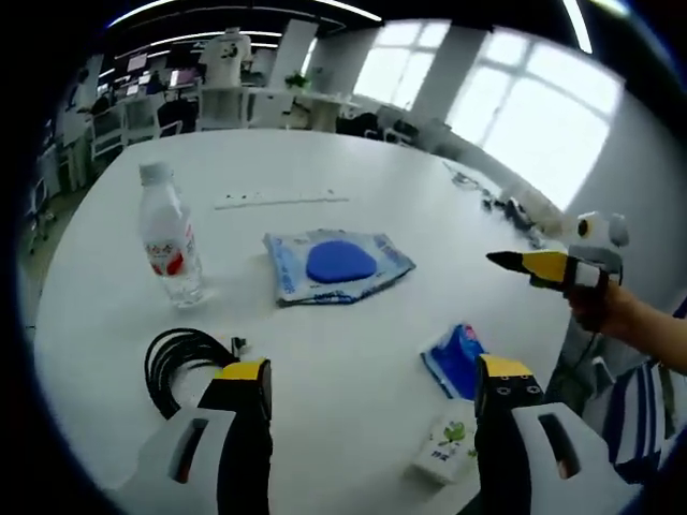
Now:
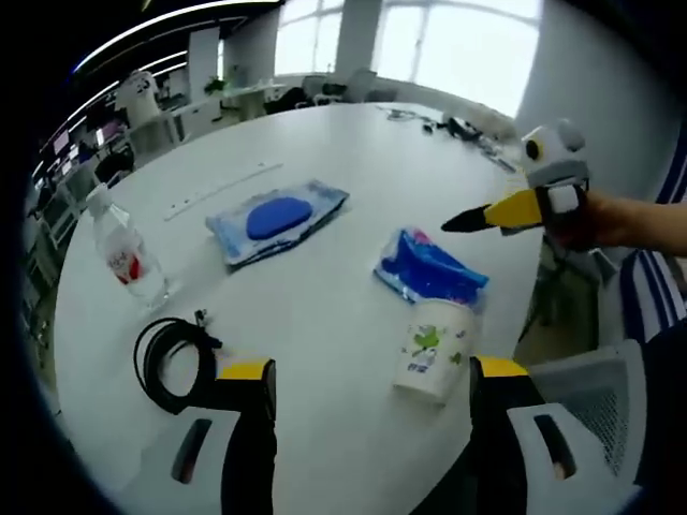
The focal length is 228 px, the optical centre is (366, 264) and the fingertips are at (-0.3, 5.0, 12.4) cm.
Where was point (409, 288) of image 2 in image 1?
[448, 379]
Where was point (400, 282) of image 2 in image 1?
[441, 371]
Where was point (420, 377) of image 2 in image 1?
[440, 464]
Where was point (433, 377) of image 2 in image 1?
[451, 465]
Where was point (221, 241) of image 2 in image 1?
[277, 268]
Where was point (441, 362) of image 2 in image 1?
[461, 454]
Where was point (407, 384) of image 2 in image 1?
[427, 467]
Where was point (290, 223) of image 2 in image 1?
[352, 276]
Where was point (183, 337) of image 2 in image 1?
[209, 356]
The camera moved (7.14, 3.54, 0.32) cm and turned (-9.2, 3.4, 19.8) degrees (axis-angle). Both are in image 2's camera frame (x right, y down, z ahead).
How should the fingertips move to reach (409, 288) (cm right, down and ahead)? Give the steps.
Match in image 1: (448, 379)
Lens distortion: too large to triangulate
Depth ~ 27.4 cm
Right of the camera = (x - centre x) * depth / focal length = (409 - 366) * 27.4 / 228 = 5.2 cm
Down from the camera = (y - centre y) * depth / focal length = (288 - 264) * 27.4 / 228 = 2.9 cm
From the fingertips = (right, down, depth) - fingertips = (5.2, 2.9, 27.4) - (-0.3, 5.0, 12.4) = (5.5, -2.1, 15.0) cm
Is that point where the fingertips would close? no
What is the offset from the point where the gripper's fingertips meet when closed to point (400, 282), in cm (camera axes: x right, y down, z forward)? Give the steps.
Match in image 1: (441, 371)
Lens distortion: too large to triangulate
Depth ~ 27.7 cm
Right of the camera = (x - centre x) * depth / focal length = (400 - 366) * 27.7 / 228 = 4.1 cm
Down from the camera = (y - centre y) * depth / focal length = (282 - 264) * 27.7 / 228 = 2.2 cm
From the fingertips = (right, down, depth) - fingertips = (4.1, 2.2, 27.7) - (-0.3, 5.0, 12.4) = (4.4, -2.8, 15.3) cm
Is that point where the fingertips would close? no
